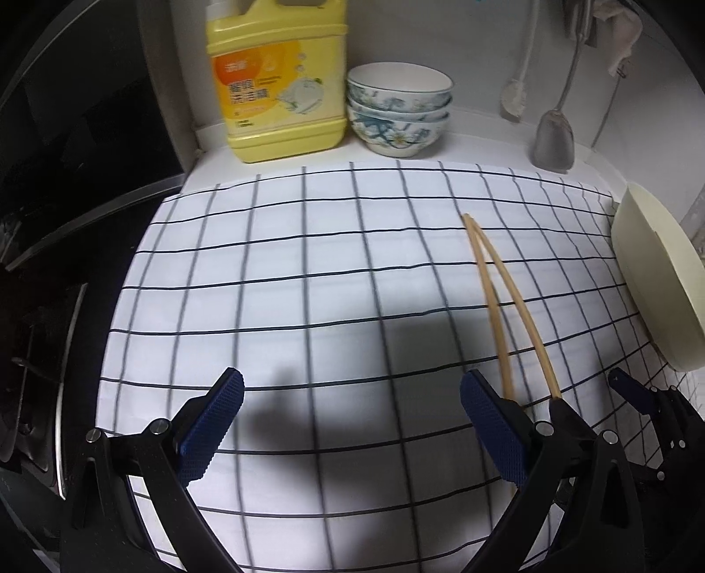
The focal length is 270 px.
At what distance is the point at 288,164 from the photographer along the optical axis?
276 millimetres

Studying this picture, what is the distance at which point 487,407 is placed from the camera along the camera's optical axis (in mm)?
81

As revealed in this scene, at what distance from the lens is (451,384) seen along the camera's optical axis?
0.491 ft

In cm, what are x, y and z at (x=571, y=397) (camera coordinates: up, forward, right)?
(-7.6, 14.0, 16.2)

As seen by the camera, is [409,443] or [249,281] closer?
[409,443]

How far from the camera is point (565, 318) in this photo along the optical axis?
0.174 meters

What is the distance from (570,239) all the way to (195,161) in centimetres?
47.7

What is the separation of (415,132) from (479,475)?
0.966 ft

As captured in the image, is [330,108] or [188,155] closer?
[330,108]

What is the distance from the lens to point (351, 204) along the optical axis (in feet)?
0.743

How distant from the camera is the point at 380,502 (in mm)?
113

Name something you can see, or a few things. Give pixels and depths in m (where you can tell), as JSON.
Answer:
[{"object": "metal spatula", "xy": [553, 141], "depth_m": 0.264}, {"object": "brush", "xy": [513, 103], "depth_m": 0.281}, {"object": "basin", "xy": [656, 281]}, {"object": "dark stove", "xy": [44, 323]}, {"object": "yellow detergent jug", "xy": [276, 84], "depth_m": 0.196}]

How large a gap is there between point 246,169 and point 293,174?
0.079 metres

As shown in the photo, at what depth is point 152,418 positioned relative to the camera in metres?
0.125

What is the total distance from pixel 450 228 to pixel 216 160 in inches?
11.71

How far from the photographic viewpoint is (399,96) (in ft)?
0.648

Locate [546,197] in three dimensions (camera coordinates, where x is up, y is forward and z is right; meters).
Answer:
(0.118, 0.250, 0.235)

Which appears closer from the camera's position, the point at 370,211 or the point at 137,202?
the point at 370,211
